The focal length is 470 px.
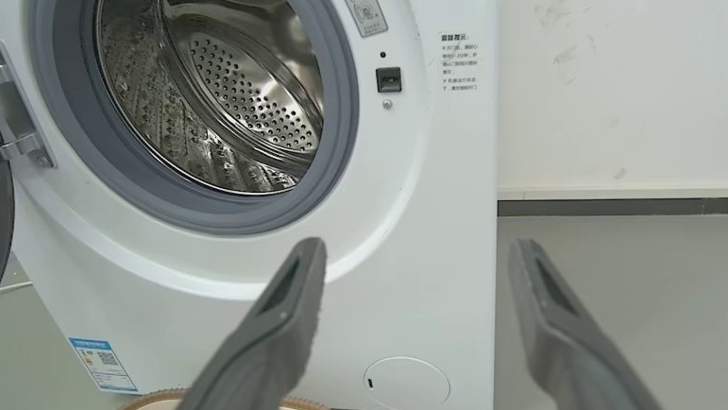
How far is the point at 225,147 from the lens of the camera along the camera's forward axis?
89.1cm

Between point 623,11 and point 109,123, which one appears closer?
point 109,123

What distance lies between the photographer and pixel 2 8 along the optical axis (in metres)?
0.492

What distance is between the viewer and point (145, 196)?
0.570m

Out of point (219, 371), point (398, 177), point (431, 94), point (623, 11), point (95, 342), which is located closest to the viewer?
point (219, 371)

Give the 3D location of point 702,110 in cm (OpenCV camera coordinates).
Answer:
(69.6, -19.8, 90.5)

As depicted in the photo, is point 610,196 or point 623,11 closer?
point 623,11

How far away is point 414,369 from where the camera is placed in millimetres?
590

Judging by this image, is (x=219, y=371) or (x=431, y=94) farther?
(x=431, y=94)

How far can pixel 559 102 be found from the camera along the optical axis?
3.159 feet

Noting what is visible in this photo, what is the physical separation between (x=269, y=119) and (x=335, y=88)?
48.3 cm

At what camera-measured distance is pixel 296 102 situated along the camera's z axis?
0.872 metres

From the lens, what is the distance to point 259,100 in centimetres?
88.8

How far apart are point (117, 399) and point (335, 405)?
38.4 cm

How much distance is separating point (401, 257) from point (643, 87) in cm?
73.0

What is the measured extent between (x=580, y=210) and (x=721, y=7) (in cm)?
48.0

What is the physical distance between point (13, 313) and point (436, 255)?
1026 mm

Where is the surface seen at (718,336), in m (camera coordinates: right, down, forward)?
(0.581, 0.216, 0.702)

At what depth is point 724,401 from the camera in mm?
602

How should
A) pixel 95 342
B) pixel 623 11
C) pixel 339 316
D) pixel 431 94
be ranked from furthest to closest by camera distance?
pixel 623 11, pixel 95 342, pixel 339 316, pixel 431 94

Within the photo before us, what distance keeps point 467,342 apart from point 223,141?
23.29 inches

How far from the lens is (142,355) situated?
2.250ft

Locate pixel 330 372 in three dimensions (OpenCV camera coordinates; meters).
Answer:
(-0.046, 0.224, 0.622)
